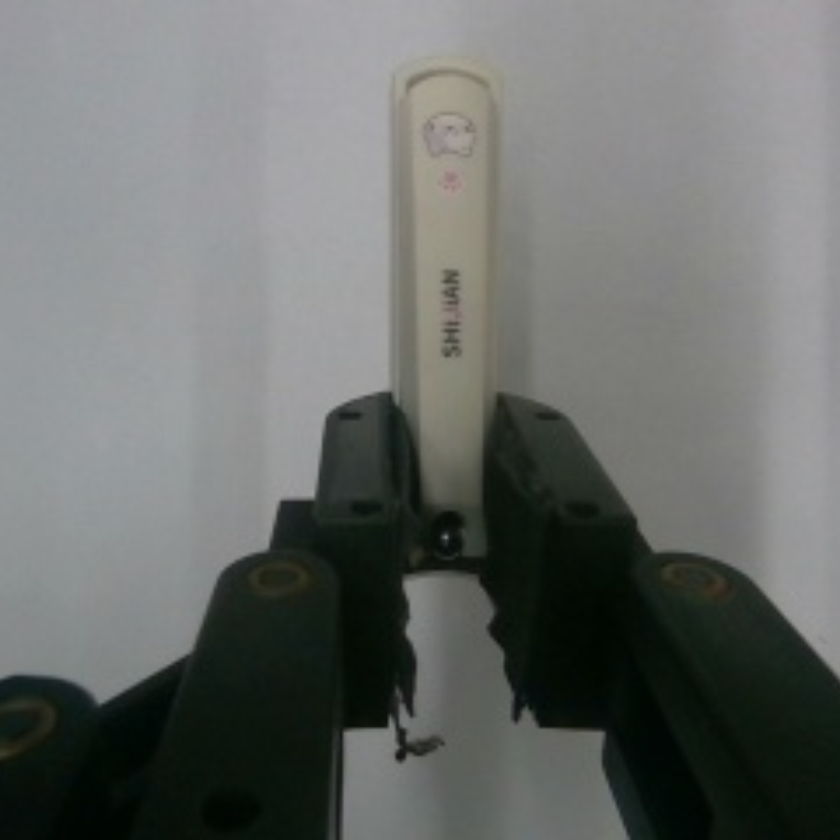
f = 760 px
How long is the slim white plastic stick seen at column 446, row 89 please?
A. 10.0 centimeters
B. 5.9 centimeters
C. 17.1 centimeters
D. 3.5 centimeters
B
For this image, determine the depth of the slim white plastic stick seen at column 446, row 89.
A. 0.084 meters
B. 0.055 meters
A
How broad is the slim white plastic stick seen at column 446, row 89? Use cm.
1.1 centimeters
